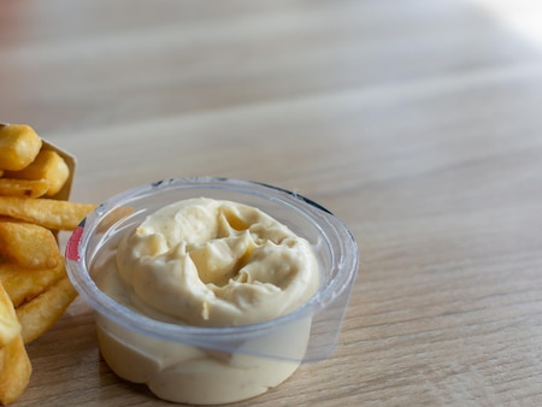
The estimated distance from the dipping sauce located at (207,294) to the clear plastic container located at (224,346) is 1.4cm.
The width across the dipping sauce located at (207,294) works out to 5.5cm.
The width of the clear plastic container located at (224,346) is 6.4cm.
